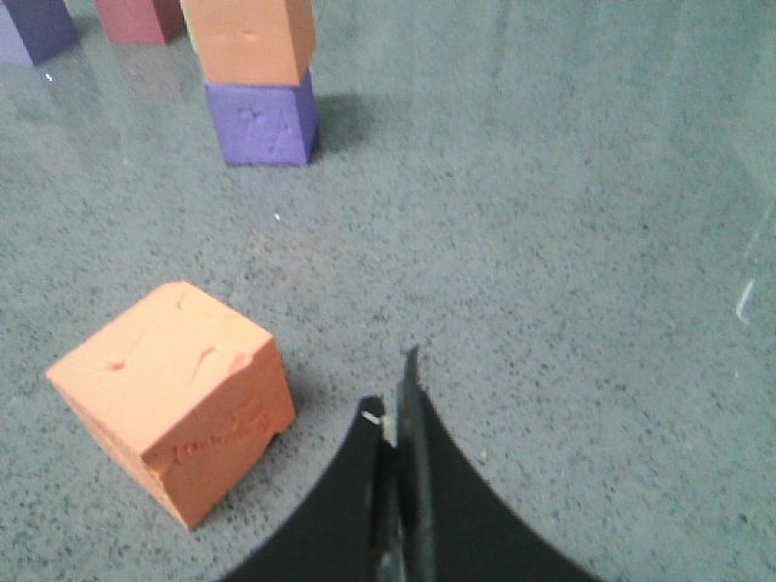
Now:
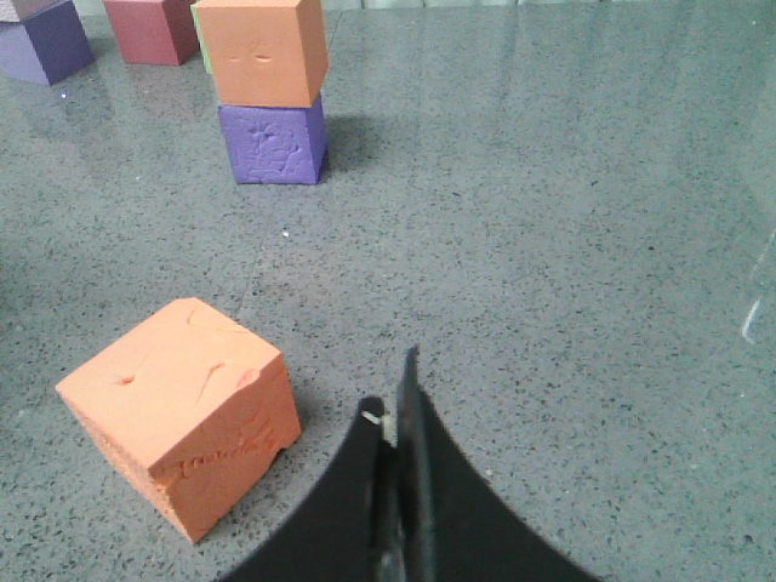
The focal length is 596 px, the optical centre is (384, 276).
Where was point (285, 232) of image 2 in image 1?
[277, 214]
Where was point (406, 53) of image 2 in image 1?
[397, 30]
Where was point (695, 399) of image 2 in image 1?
[689, 378]
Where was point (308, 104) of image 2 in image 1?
[297, 83]
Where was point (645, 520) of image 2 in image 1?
[639, 499]
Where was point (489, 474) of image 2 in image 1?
[484, 457]
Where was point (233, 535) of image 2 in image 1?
[229, 520]
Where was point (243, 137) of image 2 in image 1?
[231, 118]
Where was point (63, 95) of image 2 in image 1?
[48, 76]
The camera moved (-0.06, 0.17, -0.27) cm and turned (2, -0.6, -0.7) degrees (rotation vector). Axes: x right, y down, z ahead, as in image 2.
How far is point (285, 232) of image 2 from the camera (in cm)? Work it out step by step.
Match in image 1: (277, 214)
Lens distortion: small
Corrected for the turn = (277, 214) rotated by (-2, 0.6, 0.7) degrees = (284, 234)
Shift in y = 234 - 232 = 2 px, too small to triangulate
Depth ≈ 38.8 cm
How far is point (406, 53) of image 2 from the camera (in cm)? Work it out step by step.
Match in image 1: (397, 30)
Lens distortion: small
Corrected for the turn = (397, 30) rotated by (-2, 0.6, 0.7) degrees = (406, 54)
Shift in y = 54 - 53 = 1 px, too small to triangulate
Depth ≈ 58.5 cm
